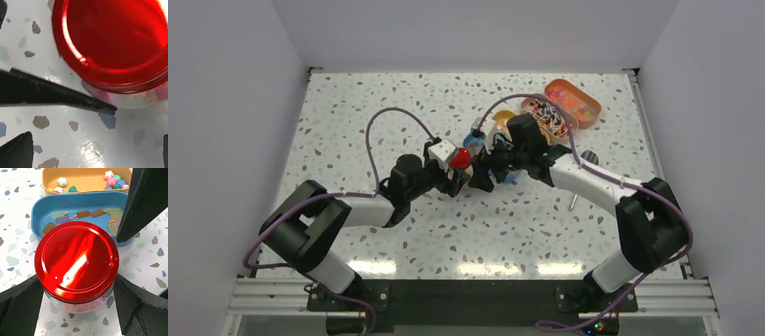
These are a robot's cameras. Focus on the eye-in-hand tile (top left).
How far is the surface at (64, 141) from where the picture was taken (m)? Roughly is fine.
0.26 m from the camera.
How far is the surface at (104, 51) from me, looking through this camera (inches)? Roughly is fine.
About 5 in from the camera.
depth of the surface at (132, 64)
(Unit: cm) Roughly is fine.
Depth: 12 cm.
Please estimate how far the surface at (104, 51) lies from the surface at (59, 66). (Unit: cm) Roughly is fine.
Roughly 15 cm in a straight line.
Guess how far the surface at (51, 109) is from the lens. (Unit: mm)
About 268 mm from the camera.
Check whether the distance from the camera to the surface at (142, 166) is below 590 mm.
yep
